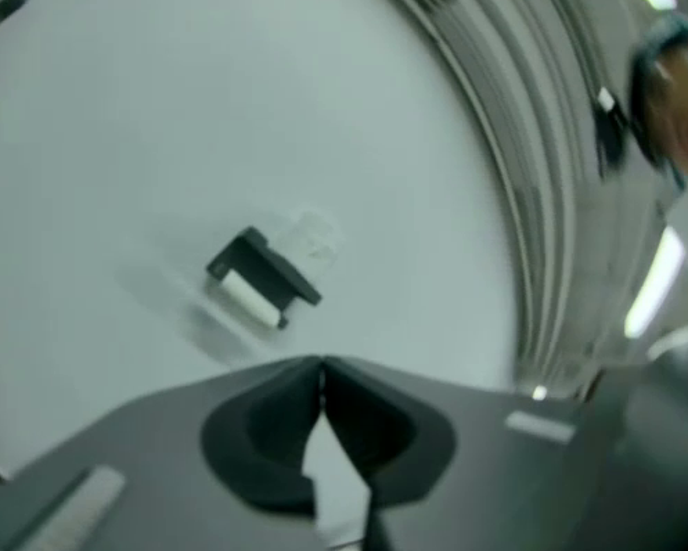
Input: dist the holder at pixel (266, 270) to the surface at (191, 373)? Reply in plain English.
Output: 24.5 cm or so.
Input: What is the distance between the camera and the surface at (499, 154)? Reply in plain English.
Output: 107.4 cm.
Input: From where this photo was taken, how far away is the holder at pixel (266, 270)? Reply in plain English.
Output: About 37.6 cm from the camera.
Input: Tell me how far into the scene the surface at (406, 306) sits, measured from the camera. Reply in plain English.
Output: The surface at (406, 306) sits about 67.0 cm away.
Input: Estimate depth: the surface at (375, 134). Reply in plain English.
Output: Roughly 52.5 cm.
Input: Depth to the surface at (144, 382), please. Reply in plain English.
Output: Depth: 26.4 cm.
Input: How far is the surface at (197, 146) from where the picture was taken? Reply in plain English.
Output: Depth: 27.2 cm.
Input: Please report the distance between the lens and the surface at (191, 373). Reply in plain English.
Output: About 31.7 cm.
